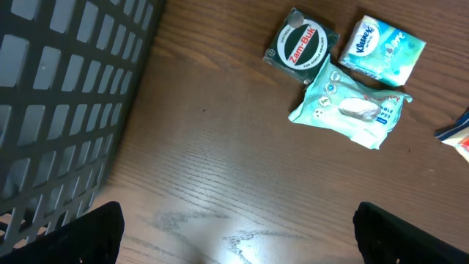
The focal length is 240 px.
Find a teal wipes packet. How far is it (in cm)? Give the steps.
Position in the image: (346, 107)
Endpoints: (307, 87), (392, 129)
Apparent size = sqrt((392 - 307)^2 + (129 - 87)^2) = 95 px
Real size ≈ 10.4 cm
Depth = focal length * real size / apparent size = 240 * 10.4 / 95 = 26.3 cm
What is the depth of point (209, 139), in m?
0.307
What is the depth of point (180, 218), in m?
0.318
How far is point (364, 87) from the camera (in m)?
0.278
